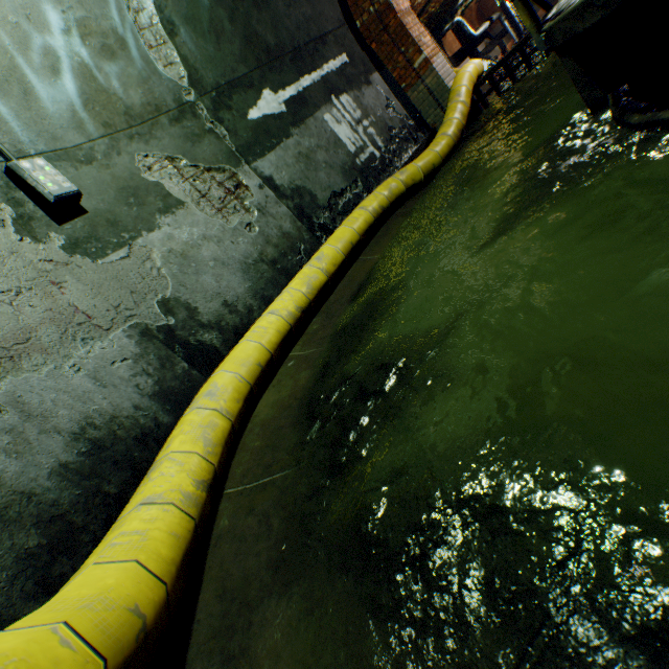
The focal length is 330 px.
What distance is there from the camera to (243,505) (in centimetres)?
200

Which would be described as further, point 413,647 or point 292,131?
point 292,131

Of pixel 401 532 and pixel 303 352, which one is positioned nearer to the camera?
pixel 401 532

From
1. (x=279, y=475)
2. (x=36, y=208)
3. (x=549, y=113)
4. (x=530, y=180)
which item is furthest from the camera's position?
(x=549, y=113)

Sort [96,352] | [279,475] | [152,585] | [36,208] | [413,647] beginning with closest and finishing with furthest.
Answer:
[413,647], [152,585], [279,475], [96,352], [36,208]

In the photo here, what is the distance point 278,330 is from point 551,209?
2.56 m

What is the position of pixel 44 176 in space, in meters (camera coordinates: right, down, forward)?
(-2.39, -1.30, 2.76)

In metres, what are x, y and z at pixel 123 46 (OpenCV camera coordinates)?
(-2.26, -3.09, 3.59)

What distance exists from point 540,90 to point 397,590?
23.9 feet

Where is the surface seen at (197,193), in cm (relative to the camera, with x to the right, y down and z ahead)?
(-164, -168, 400)

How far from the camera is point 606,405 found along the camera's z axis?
46.7 inches

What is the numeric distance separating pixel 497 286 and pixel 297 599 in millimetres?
2079

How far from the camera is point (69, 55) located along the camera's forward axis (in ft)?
10.5

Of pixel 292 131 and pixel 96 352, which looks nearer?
pixel 96 352

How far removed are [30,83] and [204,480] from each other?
12.4 ft

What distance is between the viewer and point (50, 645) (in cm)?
79

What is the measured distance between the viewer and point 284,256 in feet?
14.8

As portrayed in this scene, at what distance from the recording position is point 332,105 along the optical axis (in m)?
5.76

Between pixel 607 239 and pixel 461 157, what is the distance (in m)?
4.64

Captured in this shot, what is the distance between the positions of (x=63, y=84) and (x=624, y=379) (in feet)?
15.8

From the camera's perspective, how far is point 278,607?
133 cm

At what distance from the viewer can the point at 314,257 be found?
172 inches

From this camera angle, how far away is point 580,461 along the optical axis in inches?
44.1
